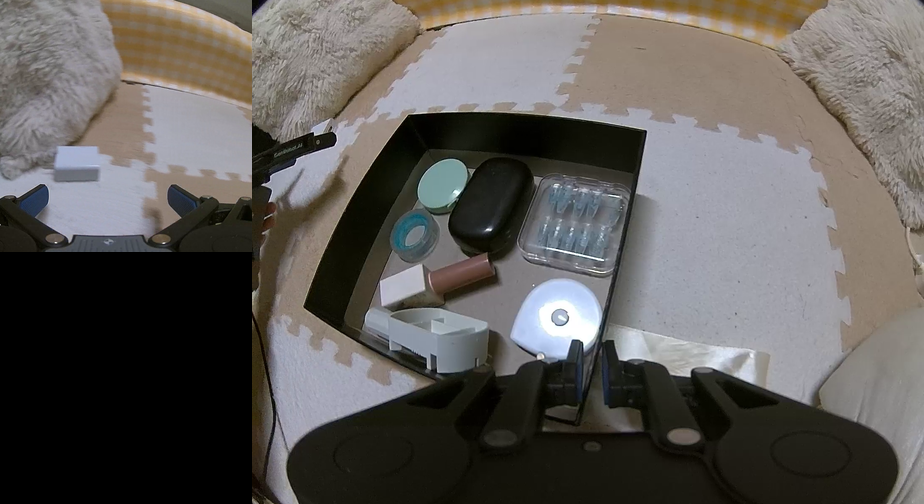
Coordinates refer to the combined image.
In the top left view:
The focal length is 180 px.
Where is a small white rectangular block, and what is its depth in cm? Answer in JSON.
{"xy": [76, 163], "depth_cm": 18.1}
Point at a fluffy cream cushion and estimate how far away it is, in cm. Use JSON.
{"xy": [21, 64], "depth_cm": 14.7}
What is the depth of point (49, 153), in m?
0.20
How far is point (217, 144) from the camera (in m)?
0.27
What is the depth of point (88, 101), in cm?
22.7
